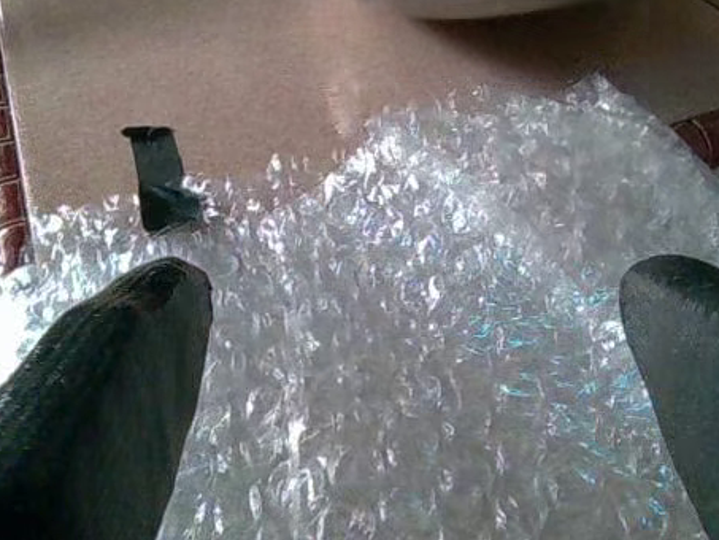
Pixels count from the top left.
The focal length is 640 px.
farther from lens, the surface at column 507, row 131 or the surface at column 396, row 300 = surface at column 507, row 131
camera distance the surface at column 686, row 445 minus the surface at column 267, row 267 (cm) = -7.5
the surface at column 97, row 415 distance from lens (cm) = 6.5
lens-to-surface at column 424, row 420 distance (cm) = 12.8
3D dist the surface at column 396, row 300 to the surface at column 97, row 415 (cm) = 8.8
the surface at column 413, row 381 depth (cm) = 13.3
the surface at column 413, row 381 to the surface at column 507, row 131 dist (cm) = 7.6
